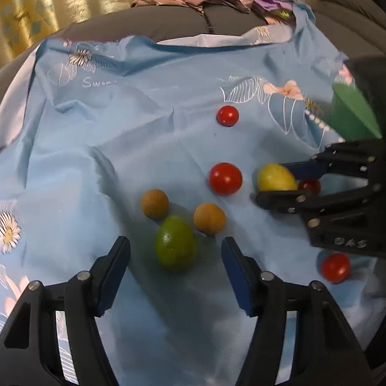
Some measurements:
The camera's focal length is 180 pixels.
the spot at column 142, row 254 depth: 141 mm
range delta the spot at column 177, row 155 minus the spot at column 103, row 331: 101 mm
the light blue flowered cloth at column 119, row 143 distance to camera: 190 mm
range to the spot at column 88, row 225: 139 mm
distance between the spot at column 88, row 225 and the light blue flowered cloth at column 119, row 143: 100 mm
the spot at column 124, row 47 depth (from camera): 294 mm
the spot at column 142, row 254 to the spot at column 177, row 155 straight line: 115 mm
